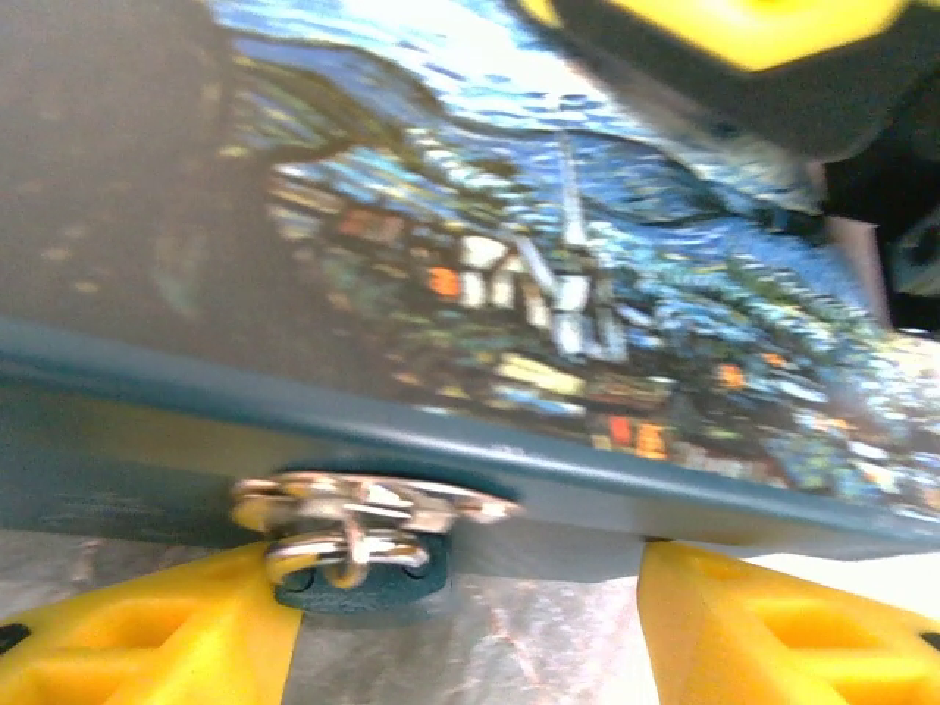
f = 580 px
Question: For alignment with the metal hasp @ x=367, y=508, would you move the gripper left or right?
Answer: left

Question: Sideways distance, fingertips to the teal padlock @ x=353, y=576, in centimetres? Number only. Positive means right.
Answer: -1.5

